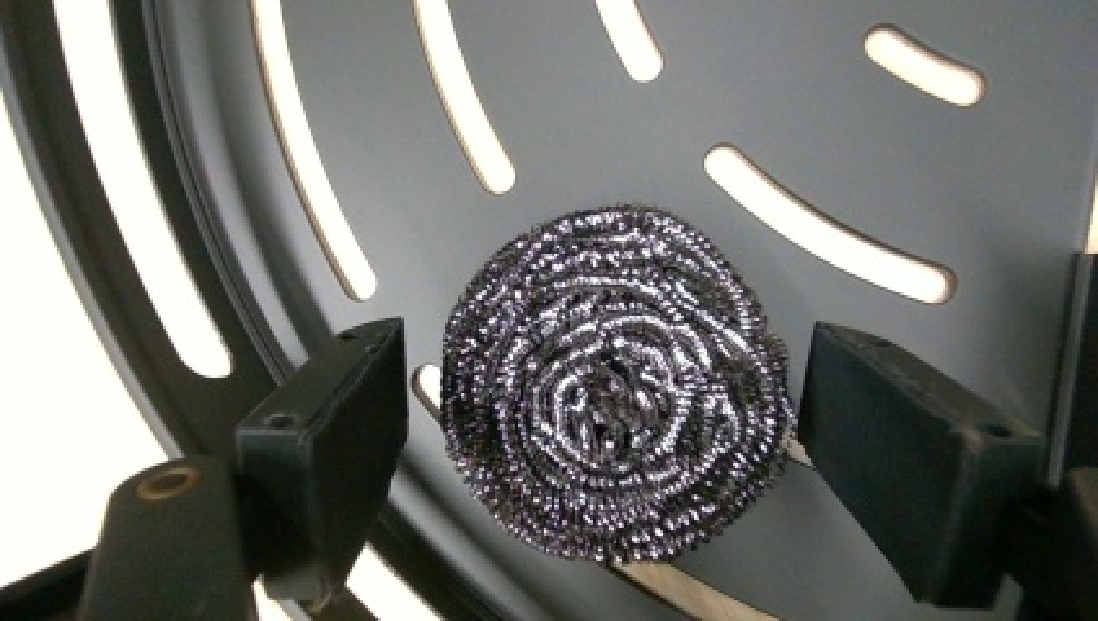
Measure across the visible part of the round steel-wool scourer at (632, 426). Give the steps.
Actual span: about 5.5 cm
Edge pixels: (520, 239), (701, 541)
Span in the image = sqrt((701 - 520)^2 + (541 - 239)^2) = 352 px
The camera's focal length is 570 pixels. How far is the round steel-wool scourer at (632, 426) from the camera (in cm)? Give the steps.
Depth = focal length * actual span / span in the image = 570 * 5.5 / 352 = 8.9 cm
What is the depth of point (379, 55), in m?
0.132
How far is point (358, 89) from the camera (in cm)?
13.3
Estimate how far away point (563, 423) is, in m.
0.086
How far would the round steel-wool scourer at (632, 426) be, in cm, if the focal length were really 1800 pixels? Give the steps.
Depth = focal length * actual span / span in the image = 1800 * 5.5 / 352 = 28.1 cm
